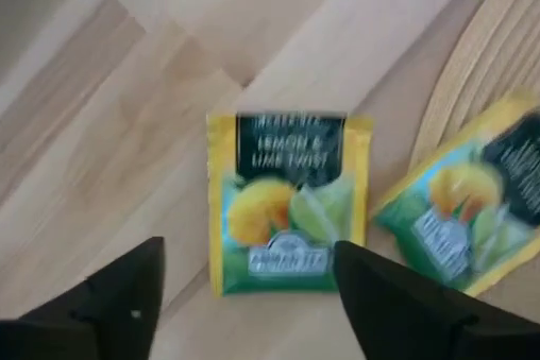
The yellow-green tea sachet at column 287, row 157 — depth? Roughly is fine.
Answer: 14cm
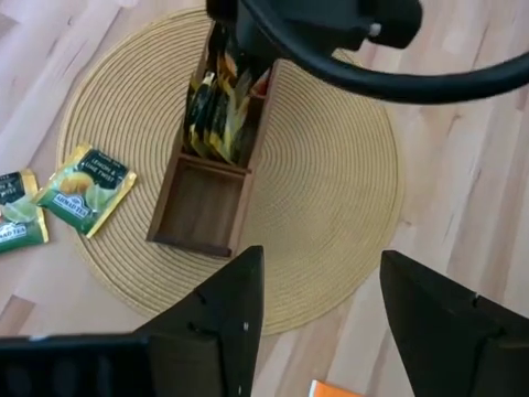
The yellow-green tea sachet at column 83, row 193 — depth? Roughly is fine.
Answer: 35cm
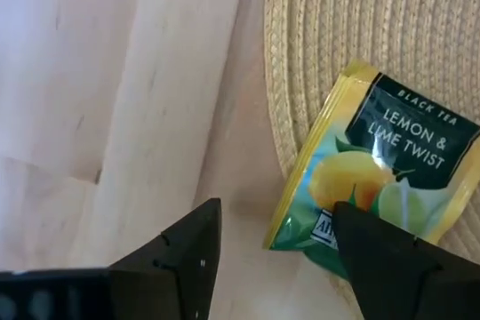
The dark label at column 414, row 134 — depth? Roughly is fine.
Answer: 10cm
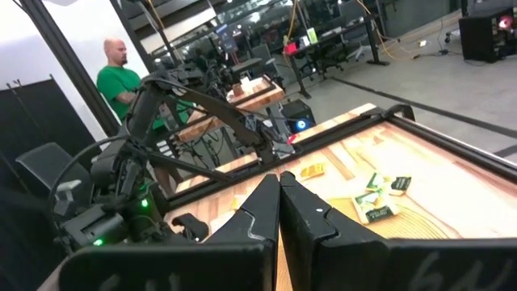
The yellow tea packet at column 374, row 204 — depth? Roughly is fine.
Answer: 48cm
